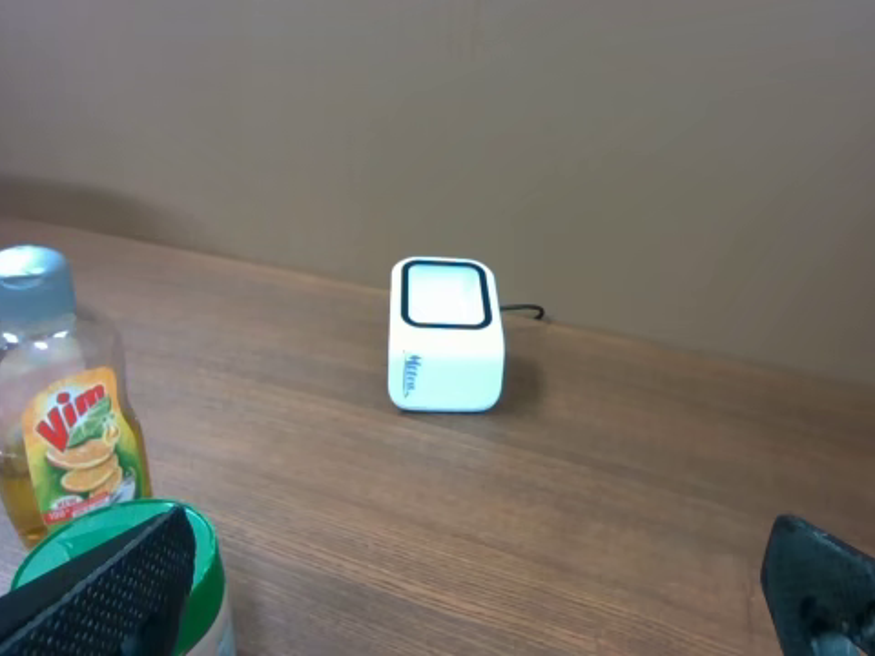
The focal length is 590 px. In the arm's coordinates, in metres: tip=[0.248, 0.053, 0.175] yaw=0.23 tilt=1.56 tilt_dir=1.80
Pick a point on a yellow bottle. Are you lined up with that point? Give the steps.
Yellow bottle: at (57, 420)
Going straight down, the gripper lands: below the picture
Error right in the picture ≈ -0.184 m
Error up in the picture ≈ 0.153 m
Picture right, in the arm's axes = (cos(yaw), sin(yaw)) = (cos(0.23), sin(0.23)) = (0.974, 0.228)
Picture up, in the arm's axes = (-sin(yaw), cos(yaw)) = (-0.228, 0.974)
Move = error right · picture right + error up · picture up = -0.184 · (0.974, 0.228) + 0.153 · (-0.228, 0.974) = (-0.214, 0.107) m
Goal = tip + move = (0.248, 0.053) + (-0.214, 0.107) = (0.034, 0.160) m
Length of the move = √((-0.214)² + 0.107²) = 0.239 m
Lined up (within 0.02 m)? 0.239 ≥ 0.02, so no
